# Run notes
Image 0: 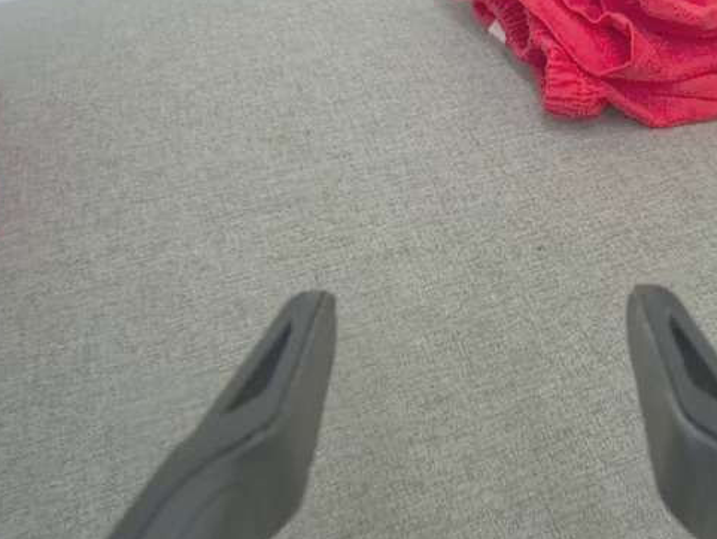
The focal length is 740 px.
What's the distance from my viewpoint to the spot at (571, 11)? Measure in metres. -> approx. 0.259 m
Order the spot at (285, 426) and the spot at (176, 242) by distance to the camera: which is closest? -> the spot at (285, 426)
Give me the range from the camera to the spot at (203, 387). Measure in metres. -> approx. 0.209 m
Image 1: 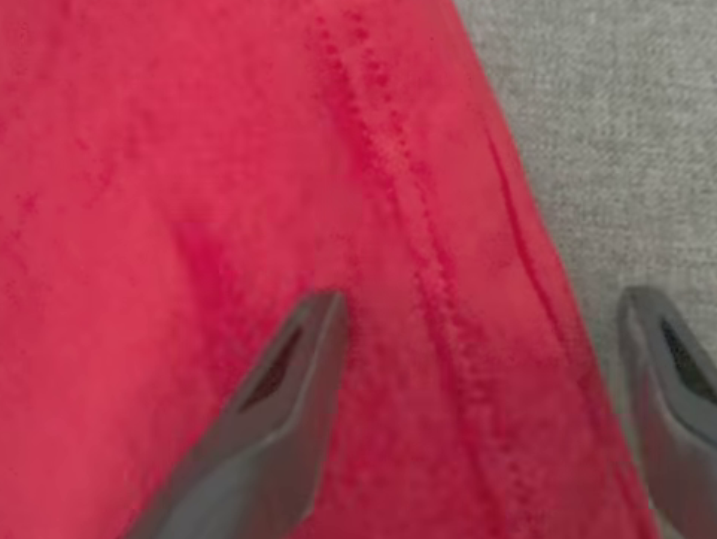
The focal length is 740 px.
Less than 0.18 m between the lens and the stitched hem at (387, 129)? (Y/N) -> Y
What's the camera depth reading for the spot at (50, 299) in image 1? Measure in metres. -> approx. 0.121 m
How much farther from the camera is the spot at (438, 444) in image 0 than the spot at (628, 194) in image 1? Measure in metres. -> 0.087 m
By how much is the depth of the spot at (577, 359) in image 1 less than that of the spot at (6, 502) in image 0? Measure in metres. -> 0.100 m
